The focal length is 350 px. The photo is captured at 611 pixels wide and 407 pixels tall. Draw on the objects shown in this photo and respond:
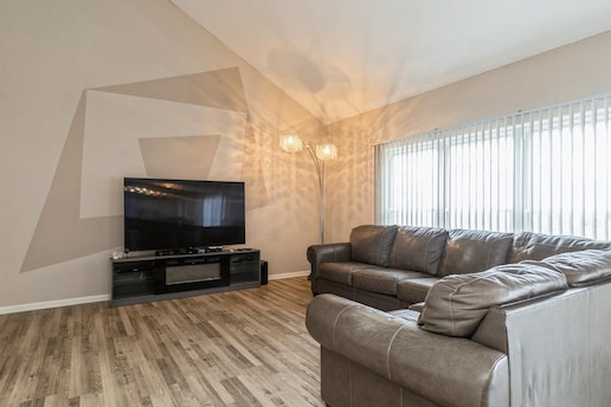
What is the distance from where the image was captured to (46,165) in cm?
398

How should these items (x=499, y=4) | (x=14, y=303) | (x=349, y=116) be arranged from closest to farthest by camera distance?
(x=499, y=4)
(x=14, y=303)
(x=349, y=116)

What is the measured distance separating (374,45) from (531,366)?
12.0ft

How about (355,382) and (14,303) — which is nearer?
(355,382)

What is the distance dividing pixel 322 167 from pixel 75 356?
4.50m

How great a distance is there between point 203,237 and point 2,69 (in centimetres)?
296

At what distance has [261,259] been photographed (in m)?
5.49

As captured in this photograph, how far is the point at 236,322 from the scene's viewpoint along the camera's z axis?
3.59m

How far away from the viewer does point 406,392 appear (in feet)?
4.93

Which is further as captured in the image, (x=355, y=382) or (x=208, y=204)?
(x=208, y=204)

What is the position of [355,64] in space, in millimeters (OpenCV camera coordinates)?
(632, -1774, 4510)

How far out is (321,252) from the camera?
453cm

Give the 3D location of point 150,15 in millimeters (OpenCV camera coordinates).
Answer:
(-2092, -2535, 4619)

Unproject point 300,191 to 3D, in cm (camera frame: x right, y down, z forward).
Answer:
(-10, -21, 596)

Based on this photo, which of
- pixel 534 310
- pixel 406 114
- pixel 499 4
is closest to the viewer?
pixel 534 310

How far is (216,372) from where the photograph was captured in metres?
2.51

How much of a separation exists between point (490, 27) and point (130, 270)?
4644 millimetres

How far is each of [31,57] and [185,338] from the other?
3656 mm

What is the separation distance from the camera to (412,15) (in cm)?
354

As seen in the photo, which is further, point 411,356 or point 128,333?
point 128,333

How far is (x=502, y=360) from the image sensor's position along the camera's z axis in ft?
4.04

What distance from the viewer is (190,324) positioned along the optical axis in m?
3.50

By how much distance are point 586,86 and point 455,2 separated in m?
1.36
